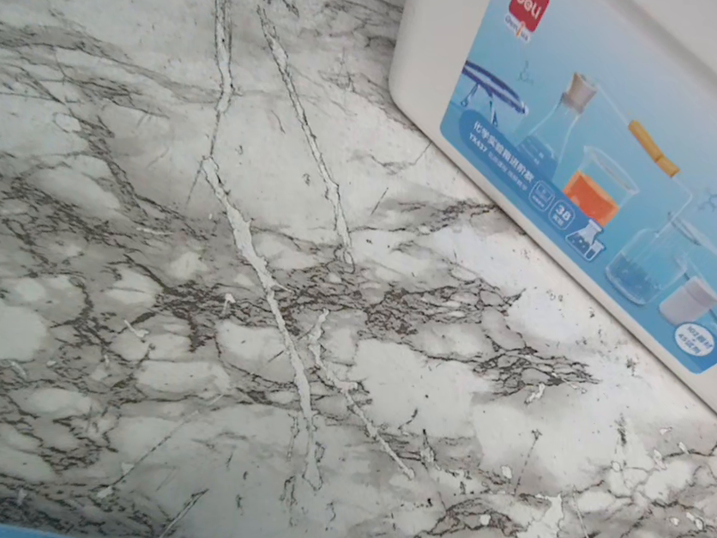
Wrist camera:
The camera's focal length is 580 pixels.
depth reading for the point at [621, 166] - 10.0 in
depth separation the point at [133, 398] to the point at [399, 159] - 4.4 in
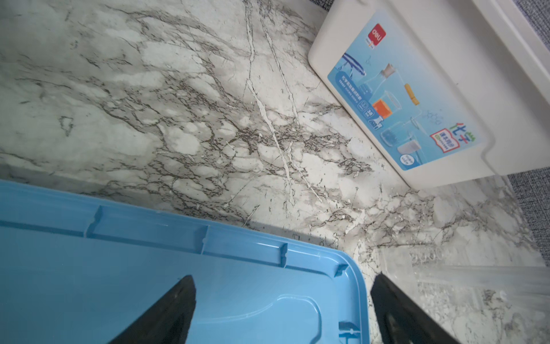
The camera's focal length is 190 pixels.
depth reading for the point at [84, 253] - 5.0 in
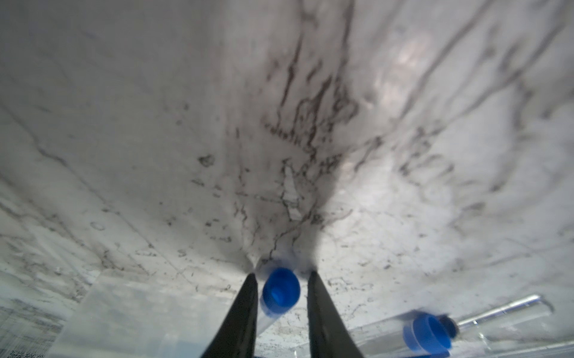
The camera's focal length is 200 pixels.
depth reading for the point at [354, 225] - 2.7 in
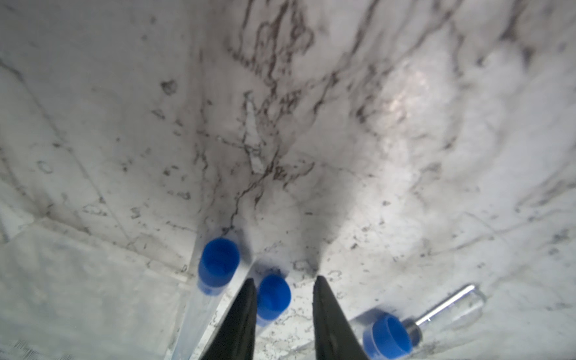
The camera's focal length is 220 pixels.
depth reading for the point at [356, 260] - 3.8 in
